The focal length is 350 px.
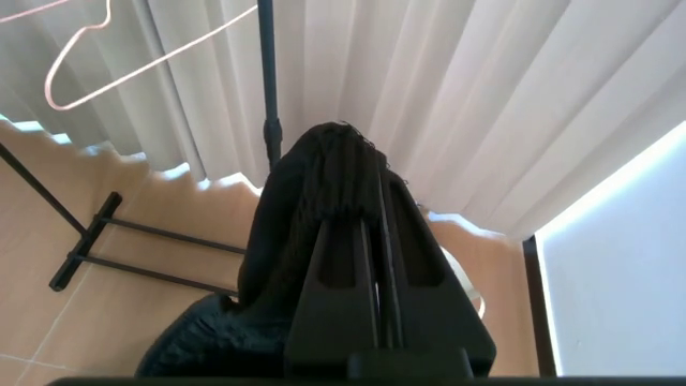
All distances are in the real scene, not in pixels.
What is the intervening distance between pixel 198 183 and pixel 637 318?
5.143 feet

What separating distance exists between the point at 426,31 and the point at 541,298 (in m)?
1.08

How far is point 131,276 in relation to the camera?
125.2cm

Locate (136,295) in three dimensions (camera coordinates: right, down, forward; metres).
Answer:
(-0.721, 0.358, 1.219)

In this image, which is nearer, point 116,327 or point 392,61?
point 392,61

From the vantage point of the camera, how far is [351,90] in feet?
3.48

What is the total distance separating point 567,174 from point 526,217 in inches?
10.96

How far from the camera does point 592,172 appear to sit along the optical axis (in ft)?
3.62

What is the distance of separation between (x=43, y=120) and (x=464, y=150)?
1.70m

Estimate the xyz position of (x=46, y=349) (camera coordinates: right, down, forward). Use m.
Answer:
(-0.935, 0.493, 1.095)

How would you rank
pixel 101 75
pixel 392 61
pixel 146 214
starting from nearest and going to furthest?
pixel 392 61
pixel 101 75
pixel 146 214

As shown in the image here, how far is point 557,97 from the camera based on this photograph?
917mm

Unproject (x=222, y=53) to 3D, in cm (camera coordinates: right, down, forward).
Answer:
(-34.4, -40.7, 100.6)

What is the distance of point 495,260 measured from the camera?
1.48m

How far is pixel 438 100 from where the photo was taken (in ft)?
3.25

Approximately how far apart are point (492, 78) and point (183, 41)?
33.29 inches

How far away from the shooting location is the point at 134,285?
123.7cm

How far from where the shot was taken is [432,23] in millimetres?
825

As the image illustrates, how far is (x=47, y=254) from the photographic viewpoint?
1257 millimetres

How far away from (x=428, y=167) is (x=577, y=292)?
25.42 inches

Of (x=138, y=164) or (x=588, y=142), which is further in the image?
(x=138, y=164)

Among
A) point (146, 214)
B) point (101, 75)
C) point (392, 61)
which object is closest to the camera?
point (392, 61)
